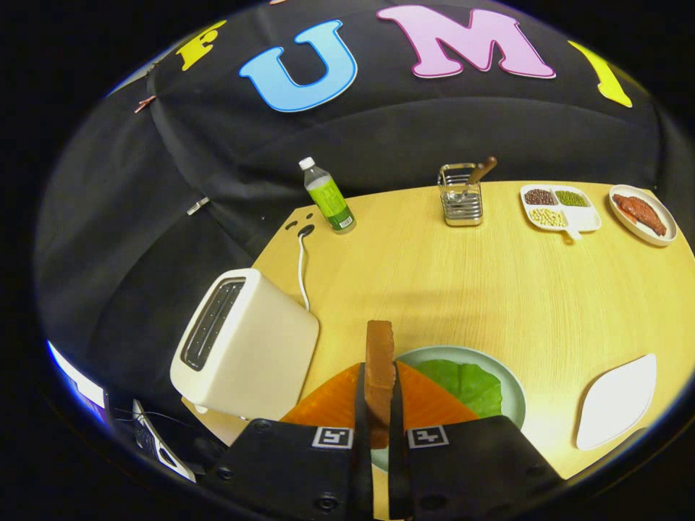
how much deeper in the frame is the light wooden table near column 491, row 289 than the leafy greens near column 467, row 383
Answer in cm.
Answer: About 10.1 centimeters.
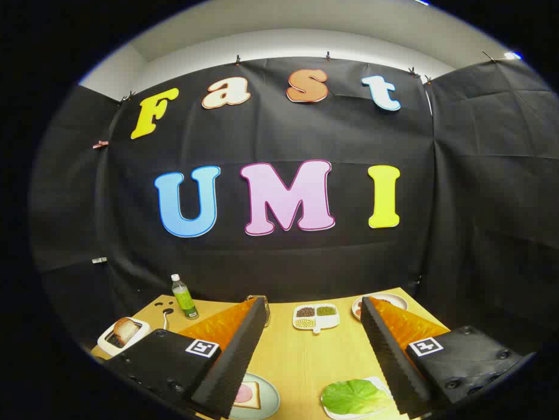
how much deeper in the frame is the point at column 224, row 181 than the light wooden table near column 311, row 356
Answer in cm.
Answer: About 39.9 centimeters.
